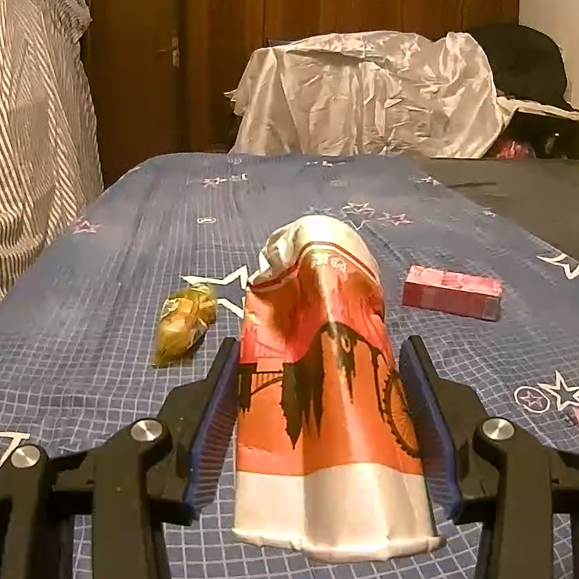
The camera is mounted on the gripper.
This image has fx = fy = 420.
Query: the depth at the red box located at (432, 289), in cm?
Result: 52.6 cm
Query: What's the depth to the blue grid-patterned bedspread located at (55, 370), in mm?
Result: 353 mm
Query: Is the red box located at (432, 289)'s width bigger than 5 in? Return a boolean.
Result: false
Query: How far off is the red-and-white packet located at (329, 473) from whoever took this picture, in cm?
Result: 7.7 cm
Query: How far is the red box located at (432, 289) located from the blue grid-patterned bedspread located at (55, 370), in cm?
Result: 45.2 cm
